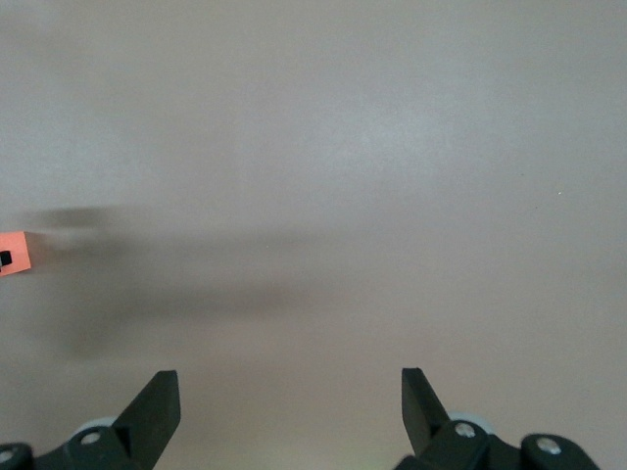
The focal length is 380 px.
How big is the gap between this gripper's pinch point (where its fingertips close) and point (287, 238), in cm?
44.4

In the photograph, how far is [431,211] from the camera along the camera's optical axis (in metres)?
0.590

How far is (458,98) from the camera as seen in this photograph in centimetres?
56.6

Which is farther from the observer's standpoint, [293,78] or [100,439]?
[293,78]

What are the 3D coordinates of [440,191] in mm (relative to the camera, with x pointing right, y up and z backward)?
(192, 70, -586)

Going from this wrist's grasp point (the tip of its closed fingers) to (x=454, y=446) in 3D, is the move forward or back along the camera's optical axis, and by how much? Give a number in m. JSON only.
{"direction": "back", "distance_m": 0.065}

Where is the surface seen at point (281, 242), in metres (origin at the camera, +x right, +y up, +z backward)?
(-0.055, -0.009, -0.605)

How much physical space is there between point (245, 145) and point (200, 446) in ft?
1.719

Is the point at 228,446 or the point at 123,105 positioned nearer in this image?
the point at 123,105

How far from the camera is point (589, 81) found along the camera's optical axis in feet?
1.824

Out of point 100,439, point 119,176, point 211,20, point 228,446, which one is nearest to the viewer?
point 100,439

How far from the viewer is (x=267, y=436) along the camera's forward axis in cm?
65.2

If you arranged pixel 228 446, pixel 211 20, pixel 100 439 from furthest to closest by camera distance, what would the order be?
pixel 228 446 → pixel 211 20 → pixel 100 439

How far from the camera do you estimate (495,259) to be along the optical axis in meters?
0.597

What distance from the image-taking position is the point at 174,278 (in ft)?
2.030

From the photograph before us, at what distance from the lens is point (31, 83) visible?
0.582 m

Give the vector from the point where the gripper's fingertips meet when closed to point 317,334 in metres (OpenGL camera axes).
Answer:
(0.014, -0.101, -0.459)

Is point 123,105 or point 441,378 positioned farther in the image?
point 441,378

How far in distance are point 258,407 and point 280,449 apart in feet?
0.289

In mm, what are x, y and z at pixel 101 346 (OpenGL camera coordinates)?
(-364, -186, -638)

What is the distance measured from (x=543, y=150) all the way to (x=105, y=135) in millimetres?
677

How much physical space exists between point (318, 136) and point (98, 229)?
386 mm

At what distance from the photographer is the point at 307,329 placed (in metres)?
0.622

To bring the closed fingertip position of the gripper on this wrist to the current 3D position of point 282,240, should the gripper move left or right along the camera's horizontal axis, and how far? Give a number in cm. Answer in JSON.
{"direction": "left", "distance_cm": 4.2}

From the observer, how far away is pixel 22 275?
624 millimetres

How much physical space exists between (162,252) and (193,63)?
0.299m

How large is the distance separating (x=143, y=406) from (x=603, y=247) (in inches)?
27.12
